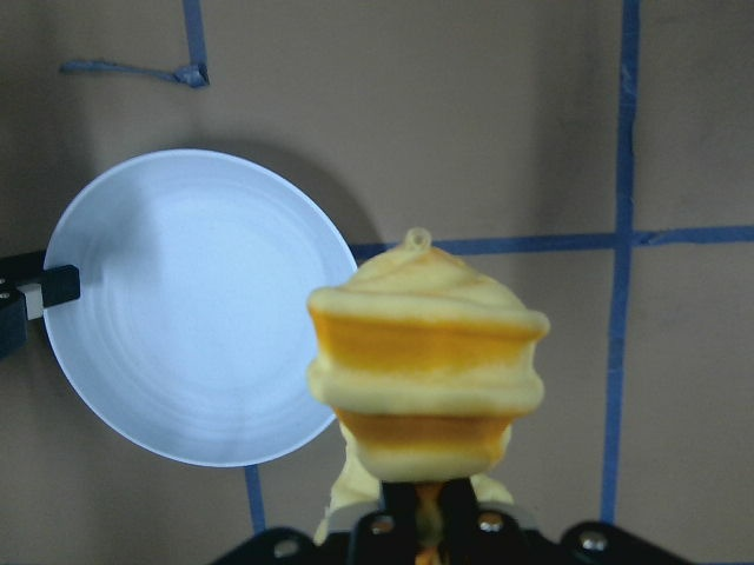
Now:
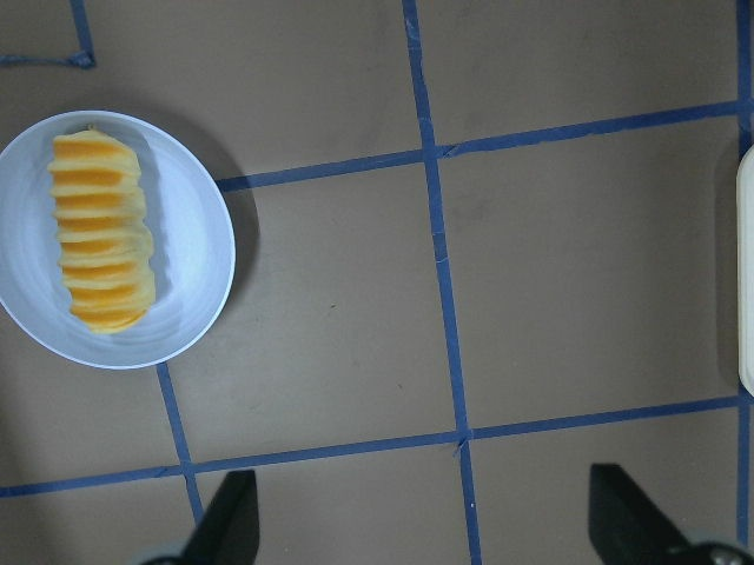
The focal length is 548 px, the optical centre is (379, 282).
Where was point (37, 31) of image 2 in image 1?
[137, 33]
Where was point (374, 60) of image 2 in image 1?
[572, 115]
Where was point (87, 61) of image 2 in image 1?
[198, 79]
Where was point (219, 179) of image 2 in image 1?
[352, 243]
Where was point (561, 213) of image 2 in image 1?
out of view
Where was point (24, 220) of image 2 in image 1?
[97, 269]
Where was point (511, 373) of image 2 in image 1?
[675, 509]
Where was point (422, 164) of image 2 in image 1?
[611, 251]
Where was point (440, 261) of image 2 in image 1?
[611, 371]
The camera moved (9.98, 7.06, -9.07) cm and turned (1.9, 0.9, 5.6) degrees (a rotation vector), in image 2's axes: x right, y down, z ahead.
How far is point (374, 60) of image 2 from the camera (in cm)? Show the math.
Match in image 1: (572, 115)
Lens distortion: small
Corrected for the turn = (572, 115) rotated by (-1.9, -0.9, -5.6) degrees = (544, 118)
Parallax in x = 544 - 374 = 170 px
Pixels from centre = 544 - 379 = 165 px
Depth = (focal length · move right - pixels from centre · move ahead) / parallax = (548 · 9.98 - 165 · (-9.07)) / 170 = (5469.04 - (-1496.55)) / 170 = 6965.59 / 170 = 41.0 cm
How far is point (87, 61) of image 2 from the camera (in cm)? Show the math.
Match in image 1: (198, 79)
Lens distortion: small
Corrected for the turn = (198, 79) rotated by (-1.9, -0.9, -5.6) degrees = (172, 117)
Parallax in x = 172 - 87 = 85 px
Pixels from centre = 172 - 379 = -207 px
Depth = (focal length · move right - pixels from centre · move ahead) / parallax = (548 · 9.98 - (-207) · (-9.07)) / 85 = (5469.04 - 1877.49) / 85 = 3591.55 / 85 = 42.3 cm
